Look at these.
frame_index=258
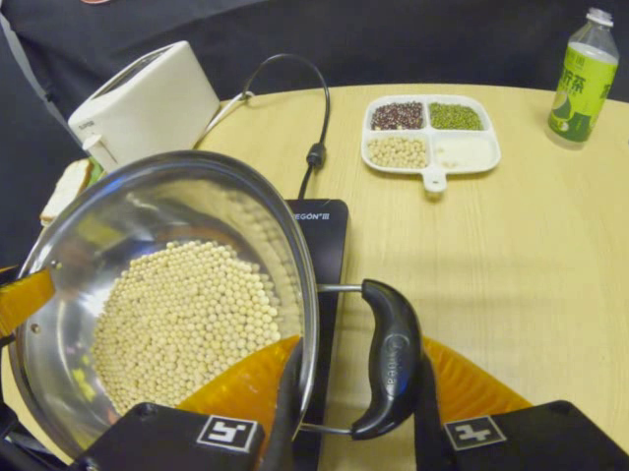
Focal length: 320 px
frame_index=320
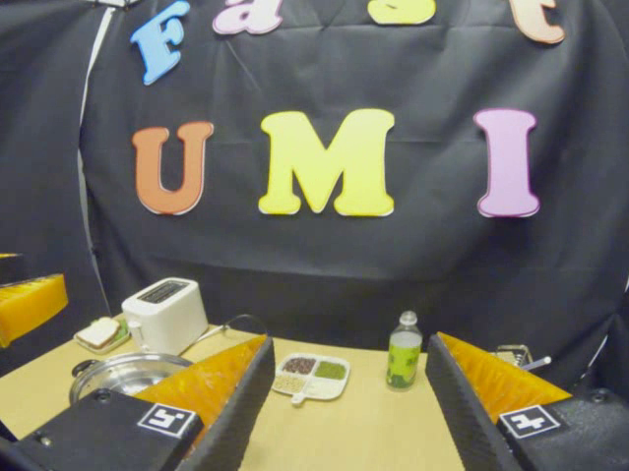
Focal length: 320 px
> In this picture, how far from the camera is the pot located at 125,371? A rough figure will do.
18 inches
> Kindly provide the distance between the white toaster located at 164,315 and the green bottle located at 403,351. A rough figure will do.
20 inches
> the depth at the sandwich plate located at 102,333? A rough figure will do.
25 inches
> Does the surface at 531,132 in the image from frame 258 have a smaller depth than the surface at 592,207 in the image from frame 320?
Yes
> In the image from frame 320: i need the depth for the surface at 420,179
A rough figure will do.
28 inches
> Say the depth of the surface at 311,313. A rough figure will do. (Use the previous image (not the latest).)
5 inches
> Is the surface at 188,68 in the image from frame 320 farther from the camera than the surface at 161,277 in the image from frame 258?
Yes
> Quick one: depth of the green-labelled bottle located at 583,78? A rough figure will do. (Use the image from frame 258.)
8 inches
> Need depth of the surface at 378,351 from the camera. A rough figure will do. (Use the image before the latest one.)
5 inches
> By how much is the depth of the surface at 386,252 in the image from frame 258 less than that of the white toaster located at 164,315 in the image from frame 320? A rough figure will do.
14 inches
